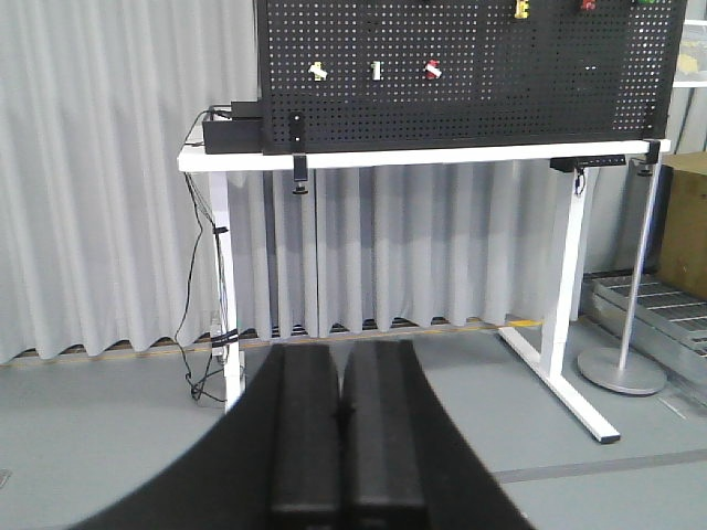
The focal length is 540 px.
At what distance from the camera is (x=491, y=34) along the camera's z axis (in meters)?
1.190

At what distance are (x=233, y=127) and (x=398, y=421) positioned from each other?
3.829ft

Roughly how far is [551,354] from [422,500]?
1.906m

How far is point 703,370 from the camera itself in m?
1.730

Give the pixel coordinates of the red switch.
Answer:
[432,70]

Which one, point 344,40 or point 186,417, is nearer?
point 344,40

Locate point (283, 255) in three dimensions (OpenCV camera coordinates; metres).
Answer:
(-0.214, 0.054, 1.982)

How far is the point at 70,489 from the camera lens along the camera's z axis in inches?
54.89

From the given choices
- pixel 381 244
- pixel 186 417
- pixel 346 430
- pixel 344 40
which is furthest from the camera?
pixel 381 244

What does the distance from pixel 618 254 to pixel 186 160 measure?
2024 mm

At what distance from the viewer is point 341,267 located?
206.7 cm

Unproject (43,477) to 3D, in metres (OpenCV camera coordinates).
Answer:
(-0.781, 0.621, 1.433)

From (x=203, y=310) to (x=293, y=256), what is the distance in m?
0.405

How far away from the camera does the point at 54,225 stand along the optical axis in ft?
6.146

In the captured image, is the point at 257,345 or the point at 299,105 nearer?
the point at 299,105

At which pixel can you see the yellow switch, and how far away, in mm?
(318,72), 1152 mm

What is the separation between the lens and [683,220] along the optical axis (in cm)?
205.7

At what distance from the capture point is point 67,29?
1.680m

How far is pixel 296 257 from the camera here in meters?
2.011
